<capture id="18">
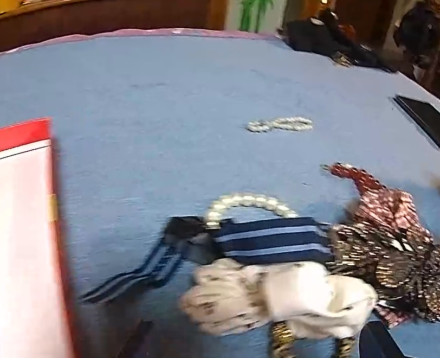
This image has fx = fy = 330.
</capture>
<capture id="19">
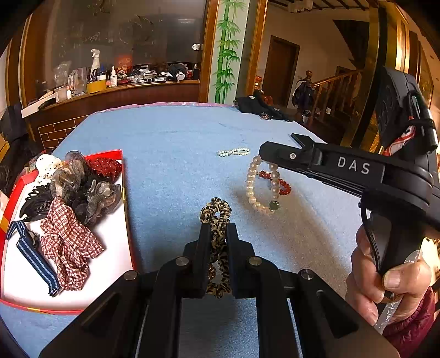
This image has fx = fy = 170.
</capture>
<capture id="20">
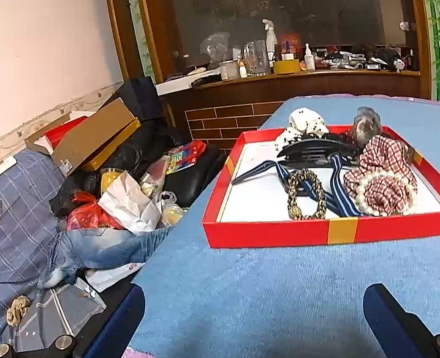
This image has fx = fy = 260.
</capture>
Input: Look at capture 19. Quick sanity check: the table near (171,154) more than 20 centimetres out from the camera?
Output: yes
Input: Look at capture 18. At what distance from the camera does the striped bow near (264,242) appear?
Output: 15.2 centimetres from the camera.
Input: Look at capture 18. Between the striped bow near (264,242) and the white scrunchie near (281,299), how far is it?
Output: Just about 2.8 centimetres.
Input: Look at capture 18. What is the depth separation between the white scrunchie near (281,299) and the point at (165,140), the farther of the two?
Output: About 17.7 centimetres.
